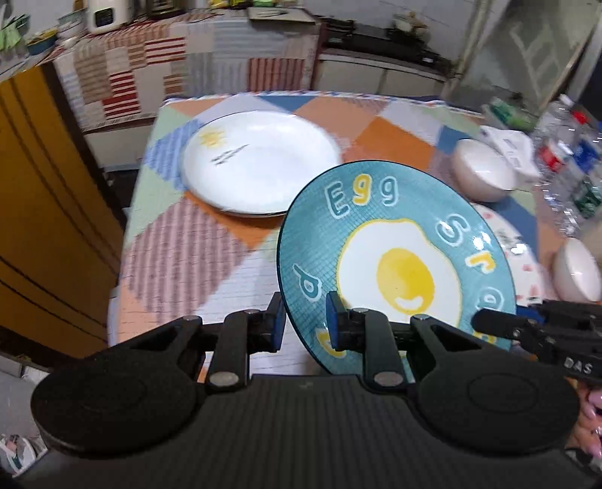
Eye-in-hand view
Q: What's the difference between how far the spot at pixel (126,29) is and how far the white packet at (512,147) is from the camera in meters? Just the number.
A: 0.367
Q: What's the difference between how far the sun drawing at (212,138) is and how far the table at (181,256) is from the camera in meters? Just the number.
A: 0.085
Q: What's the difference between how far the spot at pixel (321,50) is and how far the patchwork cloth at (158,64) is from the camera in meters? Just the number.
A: 0.145
